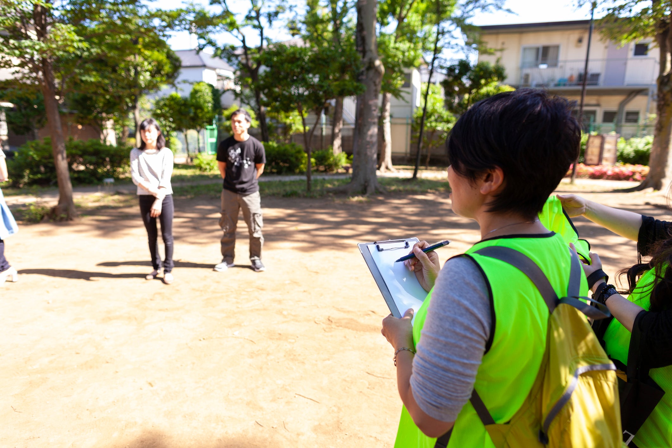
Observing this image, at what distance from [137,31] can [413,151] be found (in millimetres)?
16685

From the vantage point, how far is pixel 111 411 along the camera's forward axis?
2.81 meters

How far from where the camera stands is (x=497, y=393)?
0.99 meters

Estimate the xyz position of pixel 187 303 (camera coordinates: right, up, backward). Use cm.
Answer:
(-155, -83, -458)

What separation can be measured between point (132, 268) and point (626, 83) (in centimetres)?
2506

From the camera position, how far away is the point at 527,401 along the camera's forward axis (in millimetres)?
1008

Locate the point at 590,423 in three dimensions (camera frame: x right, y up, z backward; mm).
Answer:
(563, -441, -967)

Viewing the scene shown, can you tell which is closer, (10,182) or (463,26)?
(10,182)

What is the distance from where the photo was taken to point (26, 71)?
10156 millimetres

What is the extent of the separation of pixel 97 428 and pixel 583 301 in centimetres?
280

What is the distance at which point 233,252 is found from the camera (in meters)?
5.72

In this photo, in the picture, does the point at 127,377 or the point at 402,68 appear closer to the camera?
the point at 127,377

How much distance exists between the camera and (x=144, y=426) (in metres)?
2.66

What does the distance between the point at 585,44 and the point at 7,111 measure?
2682cm

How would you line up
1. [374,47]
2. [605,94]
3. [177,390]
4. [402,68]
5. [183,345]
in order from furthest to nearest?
[605,94], [402,68], [374,47], [183,345], [177,390]

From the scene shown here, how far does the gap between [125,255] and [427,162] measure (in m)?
16.4

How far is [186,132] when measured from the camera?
69.0 ft

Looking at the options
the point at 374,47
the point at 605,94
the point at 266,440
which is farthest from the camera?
the point at 605,94

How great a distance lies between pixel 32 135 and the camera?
18969 mm

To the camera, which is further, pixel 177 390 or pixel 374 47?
pixel 374 47

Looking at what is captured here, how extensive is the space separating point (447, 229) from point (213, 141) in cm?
2211

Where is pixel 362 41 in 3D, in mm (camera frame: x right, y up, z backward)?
(681, 4720, -11336)

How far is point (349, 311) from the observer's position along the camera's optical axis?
14.4 ft
